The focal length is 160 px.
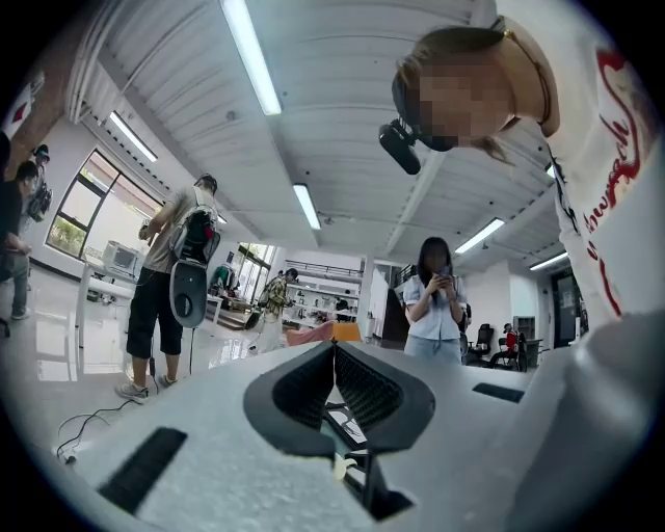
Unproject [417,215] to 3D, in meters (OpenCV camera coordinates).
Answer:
(1.565, -0.915, 2.646)

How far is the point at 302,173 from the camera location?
2.218 metres

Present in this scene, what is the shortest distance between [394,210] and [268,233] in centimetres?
361.2

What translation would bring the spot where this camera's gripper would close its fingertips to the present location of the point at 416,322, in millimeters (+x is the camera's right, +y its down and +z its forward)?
(549, 335, 836)

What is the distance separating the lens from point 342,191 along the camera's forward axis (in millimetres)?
2501

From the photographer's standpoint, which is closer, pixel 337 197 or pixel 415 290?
pixel 415 290

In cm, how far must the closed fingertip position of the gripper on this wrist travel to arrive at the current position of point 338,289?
400.5

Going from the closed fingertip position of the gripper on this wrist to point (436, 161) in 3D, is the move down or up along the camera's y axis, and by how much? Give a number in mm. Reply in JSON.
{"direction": "up", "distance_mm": 1235}

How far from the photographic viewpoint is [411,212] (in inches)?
93.19

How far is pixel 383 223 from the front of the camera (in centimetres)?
317.0

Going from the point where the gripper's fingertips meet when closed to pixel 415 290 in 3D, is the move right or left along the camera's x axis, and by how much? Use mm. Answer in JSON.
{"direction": "right", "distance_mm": 557}

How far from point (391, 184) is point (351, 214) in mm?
1069

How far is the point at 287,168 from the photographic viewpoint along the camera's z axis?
1967 millimetres

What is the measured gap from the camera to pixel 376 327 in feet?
19.122

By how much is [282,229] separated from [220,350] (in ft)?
10.576

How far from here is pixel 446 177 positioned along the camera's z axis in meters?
1.726

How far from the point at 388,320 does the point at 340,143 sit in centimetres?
617.3

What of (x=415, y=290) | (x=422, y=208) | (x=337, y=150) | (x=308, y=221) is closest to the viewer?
(x=415, y=290)

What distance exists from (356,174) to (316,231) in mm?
2016

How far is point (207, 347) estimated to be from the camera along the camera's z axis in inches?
77.84

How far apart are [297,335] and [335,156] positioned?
2.570m

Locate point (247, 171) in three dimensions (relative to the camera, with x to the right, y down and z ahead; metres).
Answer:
(-1.465, -1.602, 2.283)

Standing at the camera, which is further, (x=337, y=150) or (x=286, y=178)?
(x=286, y=178)

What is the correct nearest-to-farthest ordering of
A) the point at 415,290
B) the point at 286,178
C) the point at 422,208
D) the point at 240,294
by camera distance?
1. the point at 415,290
2. the point at 286,178
3. the point at 422,208
4. the point at 240,294

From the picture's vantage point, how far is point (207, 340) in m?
2.249

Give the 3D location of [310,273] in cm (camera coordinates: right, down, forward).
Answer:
(-59.2, 23.7, 404.7)

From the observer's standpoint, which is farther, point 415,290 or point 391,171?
point 391,171
